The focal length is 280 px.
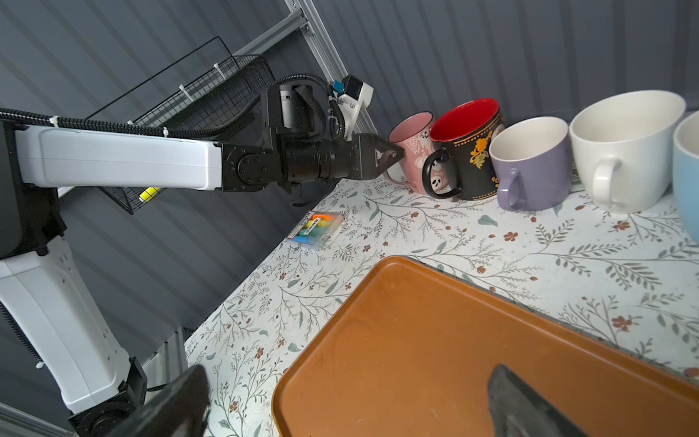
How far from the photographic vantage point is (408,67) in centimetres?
65.7

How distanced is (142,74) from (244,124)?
0.240m

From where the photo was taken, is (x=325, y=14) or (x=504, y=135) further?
(x=325, y=14)

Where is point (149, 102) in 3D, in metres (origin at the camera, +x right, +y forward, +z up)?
(-0.422, 0.593, 0.231)

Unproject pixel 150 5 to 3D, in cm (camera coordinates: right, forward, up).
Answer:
(-40.5, 57.1, 40.7)

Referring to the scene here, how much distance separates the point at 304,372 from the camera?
1.284 ft

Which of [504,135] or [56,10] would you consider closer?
[504,135]

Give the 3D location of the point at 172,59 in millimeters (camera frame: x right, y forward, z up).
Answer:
(-380, 603, 322)

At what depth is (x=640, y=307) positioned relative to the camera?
251mm

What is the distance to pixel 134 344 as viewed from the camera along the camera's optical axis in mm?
656

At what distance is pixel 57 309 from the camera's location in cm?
31.1

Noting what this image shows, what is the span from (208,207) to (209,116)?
0.203m

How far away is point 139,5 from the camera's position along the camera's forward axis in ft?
1.843

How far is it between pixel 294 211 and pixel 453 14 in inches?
22.70

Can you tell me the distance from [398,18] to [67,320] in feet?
2.347

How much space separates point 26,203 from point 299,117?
29.6cm

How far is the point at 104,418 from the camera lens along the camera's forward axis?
350mm

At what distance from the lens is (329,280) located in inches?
20.27

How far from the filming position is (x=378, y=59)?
0.706 m

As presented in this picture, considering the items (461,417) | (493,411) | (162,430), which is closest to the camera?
(162,430)

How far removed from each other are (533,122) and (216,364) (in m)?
0.633

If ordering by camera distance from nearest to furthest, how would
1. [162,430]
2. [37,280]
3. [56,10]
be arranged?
1. [162,430]
2. [37,280]
3. [56,10]

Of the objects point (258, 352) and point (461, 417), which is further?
point (258, 352)
